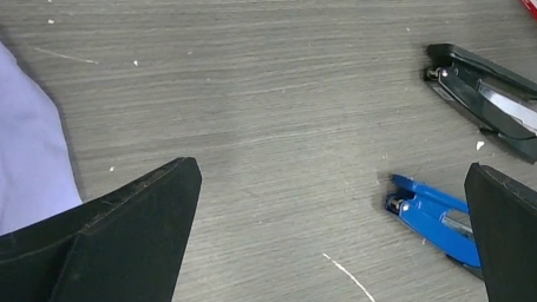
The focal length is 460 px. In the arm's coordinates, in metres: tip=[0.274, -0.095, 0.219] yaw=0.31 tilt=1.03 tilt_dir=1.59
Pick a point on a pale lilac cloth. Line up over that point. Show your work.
Pale lilac cloth: at (7, 150)
Spot straight below the gripper: (212, 158)
Gap right in the image: about -0.121 m
Gap up in the image: about 0.004 m
Image right, in the arm's axes = (cos(yaw), sin(yaw)) = (cos(0.31), sin(0.31)) = (0.952, 0.305)
Image up, in the arm's axes = (-sin(yaw), cos(yaw)) = (-0.305, 0.952)
Move = gap right * image right + gap up * image up = -0.121 * (0.952, 0.305) + 0.004 * (-0.305, 0.952) = (-0.116, -0.033) m
Goal = tip + move = (0.274, -0.095) + (-0.116, -0.033) = (0.158, -0.128) m
Length of the move = sqrt((-0.116)^2 + (-0.033)^2) = 0.121 m
Already lined up (within 0.02 m)? 0.121 >= 0.02, so no
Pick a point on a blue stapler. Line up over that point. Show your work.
Blue stapler: at (432, 215)
Spot straight below the gripper: (212, 158)
Gap right in the image: about 0.177 m
Gap up in the image: about -0.045 m
Image right, in the arm's axes = (cos(yaw), sin(yaw)) = (cos(0.31), sin(0.31)) = (0.952, 0.305)
Image up, in the arm's axes = (-sin(yaw), cos(yaw)) = (-0.305, 0.952)
Move = gap right * image right + gap up * image up = 0.177 * (0.952, 0.305) + (-0.045) * (-0.305, 0.952) = (0.182, 0.011) m
Goal = tip + move = (0.274, -0.095) + (0.182, 0.011) = (0.456, -0.084) m
Length of the move = sqrt(0.182^2 + 0.011^2) = 0.182 m
Already lined up (within 0.02 m)? 0.182 >= 0.02, so no
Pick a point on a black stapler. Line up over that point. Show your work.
Black stapler: at (497, 100)
Spot straight below the gripper: (212, 158)
Gap right in the image: about 0.247 m
Gap up in the image: about 0.054 m
Image right, in the arm's axes = (cos(yaw), sin(yaw)) = (cos(0.31), sin(0.31)) = (0.952, 0.305)
Image up, in the arm's axes = (-sin(yaw), cos(yaw)) = (-0.305, 0.952)
Move = gap right * image right + gap up * image up = 0.247 * (0.952, 0.305) + 0.054 * (-0.305, 0.952) = (0.219, 0.127) m
Goal = tip + move = (0.274, -0.095) + (0.219, 0.127) = (0.493, 0.032) m
Length of the move = sqrt(0.219^2 + 0.127^2) = 0.253 m
Already lined up (within 0.02 m)? 0.253 >= 0.02, so no
